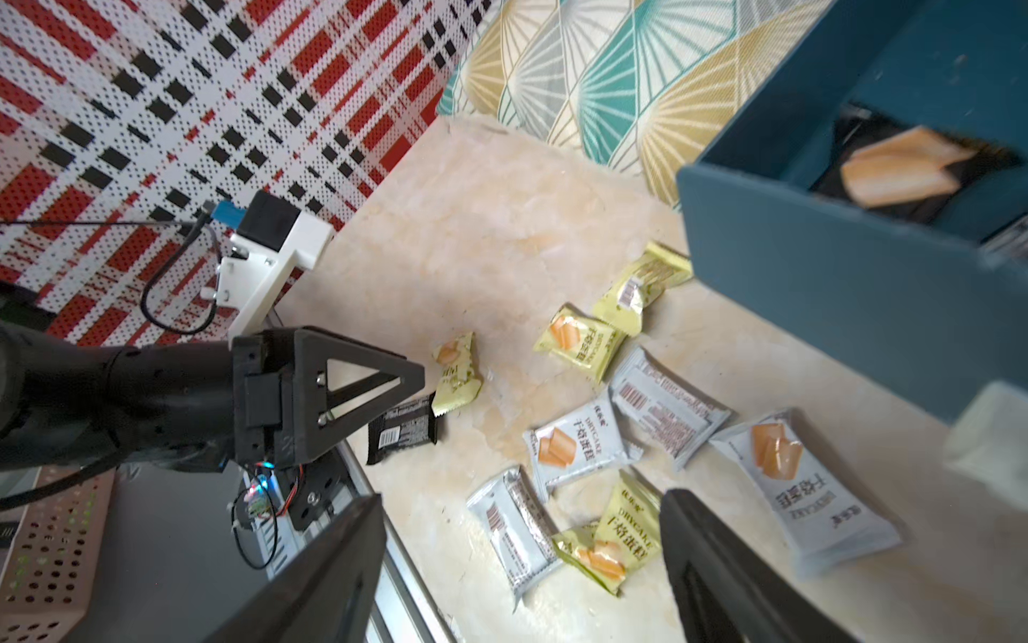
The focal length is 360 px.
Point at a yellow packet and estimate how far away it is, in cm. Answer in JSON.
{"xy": [662, 269], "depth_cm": 30.4}
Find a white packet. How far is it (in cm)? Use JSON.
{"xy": [833, 528], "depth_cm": 20.3}
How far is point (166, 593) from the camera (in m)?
0.412
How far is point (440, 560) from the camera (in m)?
0.304
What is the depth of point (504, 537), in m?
0.272
